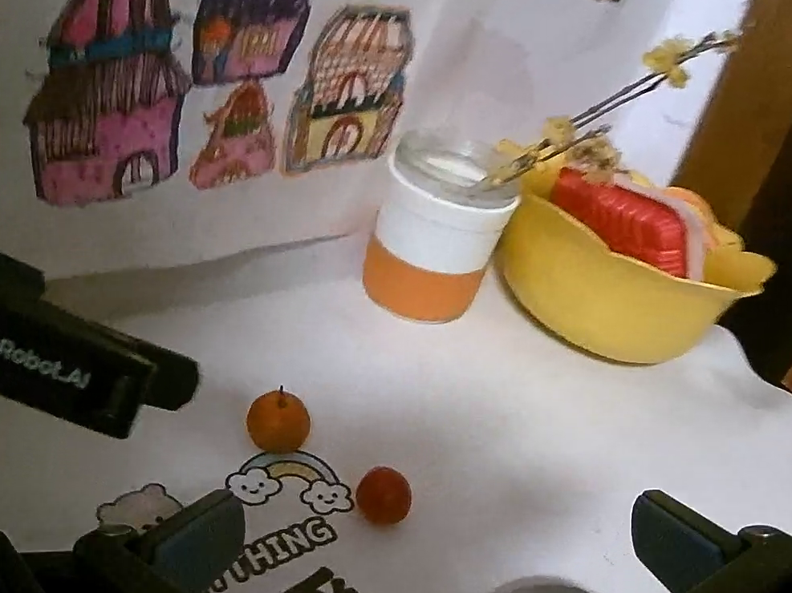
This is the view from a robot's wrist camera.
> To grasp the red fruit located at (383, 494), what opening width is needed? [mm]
Around 25 millimeters
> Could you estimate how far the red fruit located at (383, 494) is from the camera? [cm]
Around 25.4 centimeters
